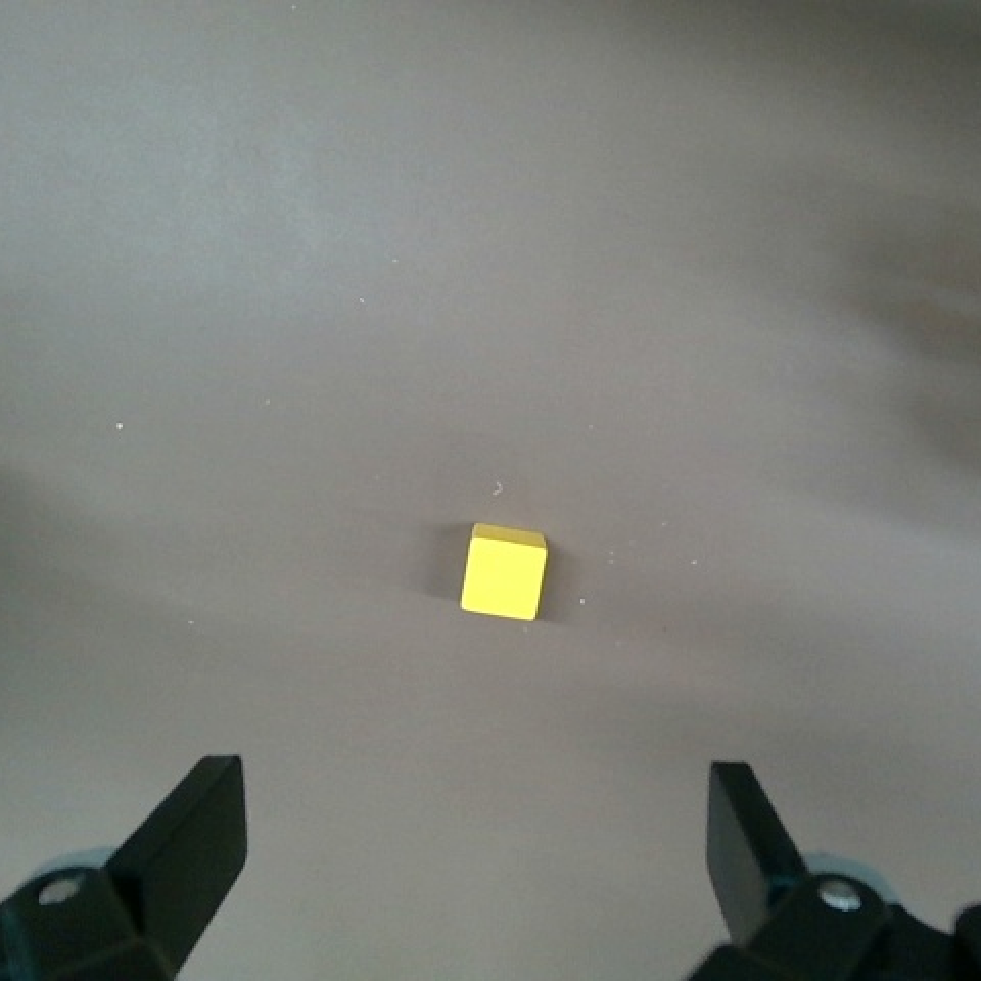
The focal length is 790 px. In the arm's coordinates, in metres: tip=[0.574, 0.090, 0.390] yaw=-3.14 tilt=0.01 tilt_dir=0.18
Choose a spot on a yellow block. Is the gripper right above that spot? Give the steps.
Yellow block: at (505, 556)
Where the gripper would land: (523, 512)
Offset right in the picture ~ -0.011 m
Offset up in the picture ~ -0.021 m
Picture right, in the arm's axes = (cos(yaw), sin(yaw)) = (cos(-3.14), sin(-3.14)) = (-1.000, -0.002)
Picture up, in the arm's axes = (-sin(yaw), cos(yaw)) = (0.002, -1.000)
Move = offset right * picture right + offset up * picture up = -0.011 * (-1.000, -0.002) + (-0.021) * (0.002, -1.000) = (0.011, 0.021) m
New position = tip + move = (0.574, 0.090) + (0.011, 0.021) = (0.585, 0.111) m
Length of the move = sqrt(0.011**2 + 0.021**2) = 0.024 m
Lined up (within 0.02 m)? 0.024 >= 0.02, so no
